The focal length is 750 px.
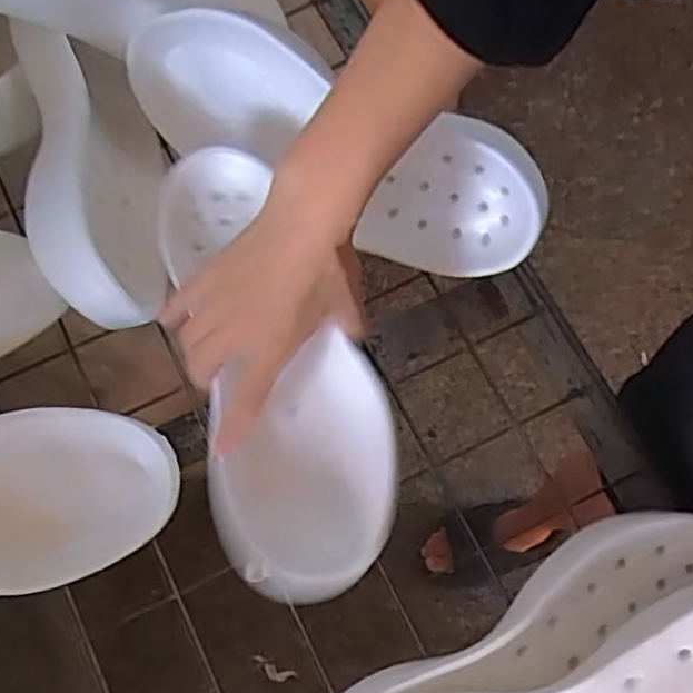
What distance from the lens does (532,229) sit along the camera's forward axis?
525mm

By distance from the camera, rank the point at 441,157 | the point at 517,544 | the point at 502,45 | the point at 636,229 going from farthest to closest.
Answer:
the point at 636,229 → the point at 517,544 → the point at 441,157 → the point at 502,45

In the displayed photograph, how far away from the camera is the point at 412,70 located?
383 mm

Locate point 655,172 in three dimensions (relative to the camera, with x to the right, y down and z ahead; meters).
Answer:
(0.600, -0.323, 1.517)

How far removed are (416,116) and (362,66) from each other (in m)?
0.035

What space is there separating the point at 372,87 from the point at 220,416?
0.204 m

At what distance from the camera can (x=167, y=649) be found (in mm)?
1147

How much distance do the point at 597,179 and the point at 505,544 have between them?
73.7cm

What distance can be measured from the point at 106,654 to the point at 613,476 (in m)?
0.906

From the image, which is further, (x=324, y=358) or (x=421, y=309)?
(x=421, y=309)

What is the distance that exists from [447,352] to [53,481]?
11.26 inches

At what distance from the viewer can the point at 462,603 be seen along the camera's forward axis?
1206 mm

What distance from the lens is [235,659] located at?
1.142m

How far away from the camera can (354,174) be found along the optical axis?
15.75 inches

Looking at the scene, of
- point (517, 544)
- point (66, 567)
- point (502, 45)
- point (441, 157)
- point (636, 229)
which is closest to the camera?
point (502, 45)

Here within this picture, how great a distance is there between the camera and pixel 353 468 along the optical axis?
496 mm

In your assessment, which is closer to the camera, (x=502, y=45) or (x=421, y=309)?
(x=502, y=45)

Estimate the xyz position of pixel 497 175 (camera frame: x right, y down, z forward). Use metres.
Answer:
(0.102, -0.110, 0.526)

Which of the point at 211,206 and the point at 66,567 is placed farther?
the point at 211,206

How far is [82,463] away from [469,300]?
299 mm

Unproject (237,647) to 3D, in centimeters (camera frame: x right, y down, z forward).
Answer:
(-17.3, 48.3, 114.4)

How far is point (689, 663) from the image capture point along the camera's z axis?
346 mm

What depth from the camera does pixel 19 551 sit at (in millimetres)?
467
